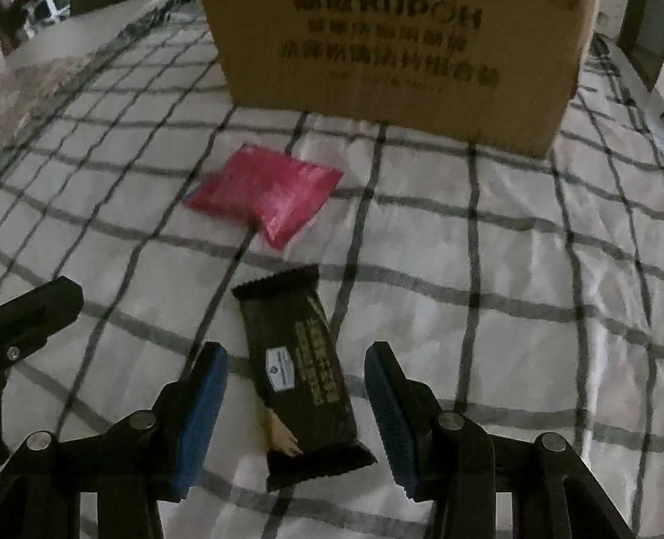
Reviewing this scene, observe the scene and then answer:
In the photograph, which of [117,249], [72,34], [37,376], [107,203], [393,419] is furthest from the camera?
[72,34]

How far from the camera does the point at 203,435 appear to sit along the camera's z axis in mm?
79

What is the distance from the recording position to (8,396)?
14.0 centimetres

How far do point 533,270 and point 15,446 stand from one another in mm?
292

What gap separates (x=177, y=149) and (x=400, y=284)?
182 millimetres

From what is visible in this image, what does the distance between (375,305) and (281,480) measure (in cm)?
8.5

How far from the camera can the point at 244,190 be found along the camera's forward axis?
18.2 cm

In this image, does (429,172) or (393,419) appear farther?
(429,172)

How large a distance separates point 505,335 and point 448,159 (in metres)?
0.113

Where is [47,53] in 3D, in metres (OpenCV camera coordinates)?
(-0.582, -0.449, 0.487)

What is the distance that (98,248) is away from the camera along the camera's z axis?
192mm

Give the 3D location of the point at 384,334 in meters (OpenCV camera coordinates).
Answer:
(0.023, 0.028, 0.157)

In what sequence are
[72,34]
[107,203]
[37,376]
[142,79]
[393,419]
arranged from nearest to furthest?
1. [393,419]
2. [37,376]
3. [107,203]
4. [142,79]
5. [72,34]

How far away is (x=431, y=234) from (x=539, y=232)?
6.4 cm

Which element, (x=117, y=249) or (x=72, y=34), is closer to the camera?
(x=117, y=249)

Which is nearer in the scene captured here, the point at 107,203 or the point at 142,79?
the point at 107,203

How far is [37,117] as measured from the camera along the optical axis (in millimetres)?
311

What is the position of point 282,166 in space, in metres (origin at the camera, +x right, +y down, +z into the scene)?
(-0.025, -0.054, 0.186)

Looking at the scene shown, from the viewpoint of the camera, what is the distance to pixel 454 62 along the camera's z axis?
0.170 m

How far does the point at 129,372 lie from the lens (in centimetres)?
15.1

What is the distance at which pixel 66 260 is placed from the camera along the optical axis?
18.9 centimetres

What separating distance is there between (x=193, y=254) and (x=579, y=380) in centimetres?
20.1

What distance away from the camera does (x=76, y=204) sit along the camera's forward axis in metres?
0.215
